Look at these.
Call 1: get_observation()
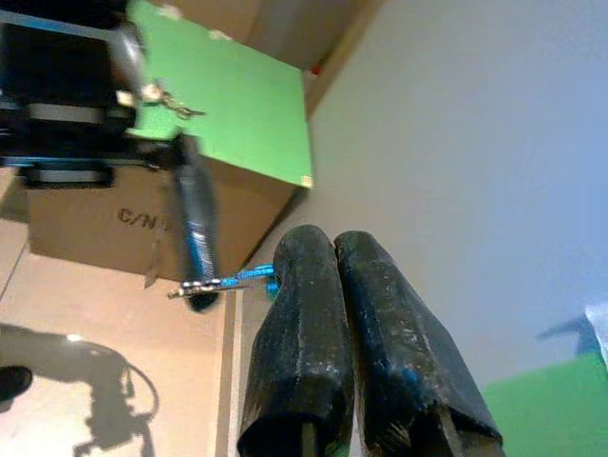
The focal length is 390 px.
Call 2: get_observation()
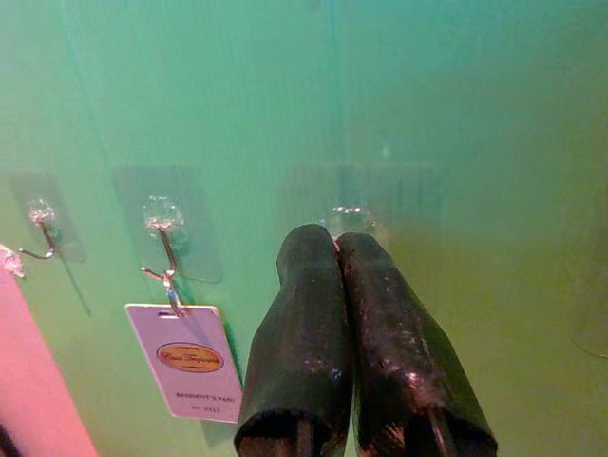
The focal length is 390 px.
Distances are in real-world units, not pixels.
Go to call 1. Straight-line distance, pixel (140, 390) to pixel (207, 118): 60.4 cm.
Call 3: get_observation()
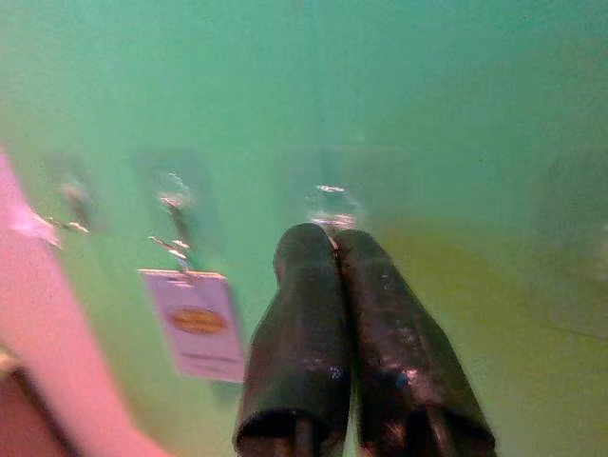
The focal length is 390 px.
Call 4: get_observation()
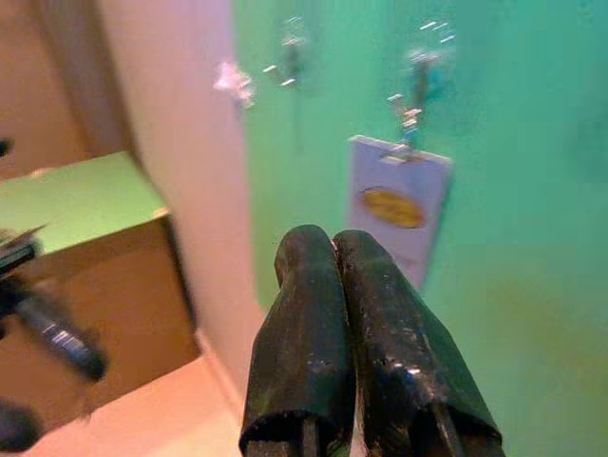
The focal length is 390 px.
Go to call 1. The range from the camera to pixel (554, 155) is 31.1 cm.
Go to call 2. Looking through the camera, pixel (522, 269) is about 11.5 cm away.
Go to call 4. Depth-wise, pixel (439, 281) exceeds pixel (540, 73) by 6.7 cm.
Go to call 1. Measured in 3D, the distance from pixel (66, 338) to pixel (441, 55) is 90.1 cm.
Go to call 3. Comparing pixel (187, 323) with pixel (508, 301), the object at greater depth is pixel (187, 323).
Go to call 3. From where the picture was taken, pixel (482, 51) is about 10.1 cm away.
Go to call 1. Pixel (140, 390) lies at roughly 83.2 cm from the camera.
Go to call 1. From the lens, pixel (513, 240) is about 32.3 cm away.
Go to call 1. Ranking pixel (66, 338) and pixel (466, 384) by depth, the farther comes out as pixel (66, 338).
